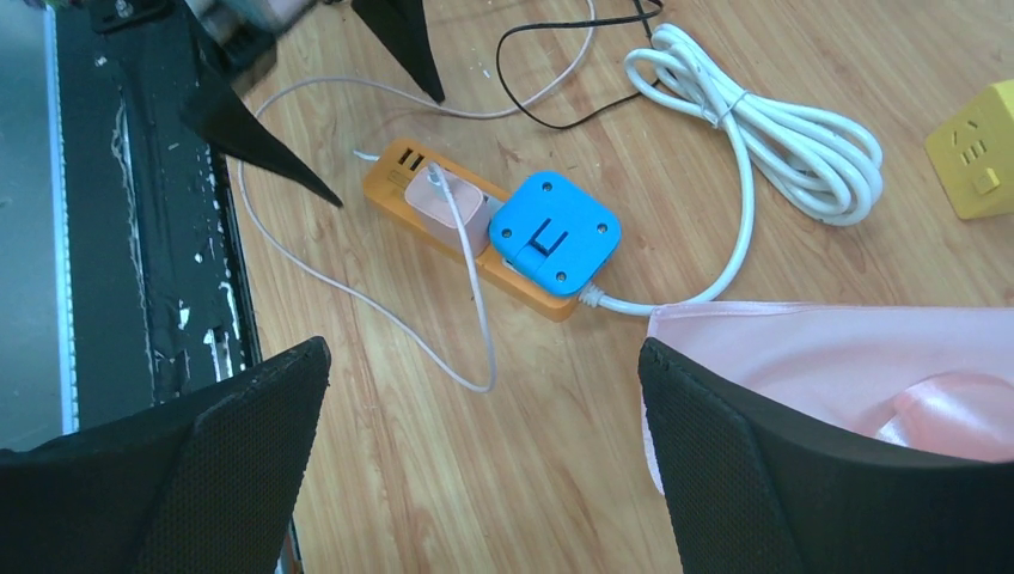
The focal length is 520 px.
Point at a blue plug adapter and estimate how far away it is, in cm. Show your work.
Pixel: (554, 230)
Endpoints: (511, 198), (598, 269)
Span in the image = sqrt((598 - 511)^2 + (269 - 198)^2) = 112 px
Real span: about 6.4 cm
Depth = focal length * real span / span in the image = 520 * 6.4 / 112 = 29.7 cm
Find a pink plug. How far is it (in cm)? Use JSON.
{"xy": [423, 194], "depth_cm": 28.0}
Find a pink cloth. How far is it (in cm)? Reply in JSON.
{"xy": [896, 371], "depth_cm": 28.8}
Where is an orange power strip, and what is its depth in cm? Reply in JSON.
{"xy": [407, 156], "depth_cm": 33.9}
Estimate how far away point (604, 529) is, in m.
0.28
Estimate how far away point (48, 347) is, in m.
0.36
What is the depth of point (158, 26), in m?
0.45
